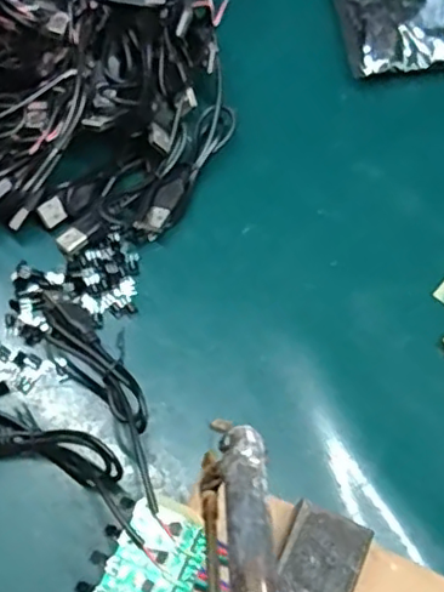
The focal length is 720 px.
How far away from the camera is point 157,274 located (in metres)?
0.367

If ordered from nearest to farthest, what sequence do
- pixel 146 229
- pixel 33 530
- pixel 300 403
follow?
pixel 33 530 < pixel 300 403 < pixel 146 229

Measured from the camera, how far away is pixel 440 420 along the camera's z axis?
1.118 feet

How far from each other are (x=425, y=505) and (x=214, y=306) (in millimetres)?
138

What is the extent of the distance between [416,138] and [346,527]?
243 millimetres

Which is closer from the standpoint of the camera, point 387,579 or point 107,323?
point 387,579

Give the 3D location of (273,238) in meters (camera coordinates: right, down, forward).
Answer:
(0.027, -0.029, 0.383)

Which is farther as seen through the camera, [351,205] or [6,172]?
[351,205]

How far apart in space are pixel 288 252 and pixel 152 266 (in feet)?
0.233

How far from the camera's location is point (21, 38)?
369 millimetres

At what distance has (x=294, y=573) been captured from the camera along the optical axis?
25.3 cm

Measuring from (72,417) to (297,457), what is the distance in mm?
106

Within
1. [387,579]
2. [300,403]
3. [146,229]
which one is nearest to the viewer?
[387,579]

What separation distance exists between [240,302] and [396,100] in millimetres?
162

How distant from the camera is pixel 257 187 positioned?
396 mm

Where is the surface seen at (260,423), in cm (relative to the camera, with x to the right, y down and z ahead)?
(1.8, 6.0, 33.2)

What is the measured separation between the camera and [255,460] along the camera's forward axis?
0.698 ft

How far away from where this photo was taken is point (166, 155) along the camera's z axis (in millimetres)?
382

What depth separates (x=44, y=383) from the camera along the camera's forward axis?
0.332 metres

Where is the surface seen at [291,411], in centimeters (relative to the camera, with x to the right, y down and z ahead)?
(3.3, 5.5, 33.5)

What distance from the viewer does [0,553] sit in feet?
0.960

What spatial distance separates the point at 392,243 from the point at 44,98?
200mm

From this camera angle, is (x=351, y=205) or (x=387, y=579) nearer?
(x=387, y=579)
